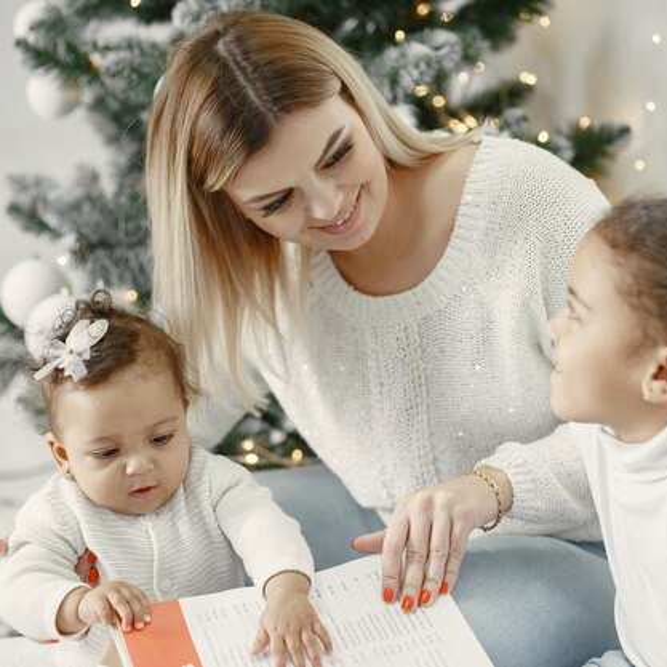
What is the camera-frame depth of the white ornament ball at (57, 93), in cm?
189.6
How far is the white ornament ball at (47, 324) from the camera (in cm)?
180.5
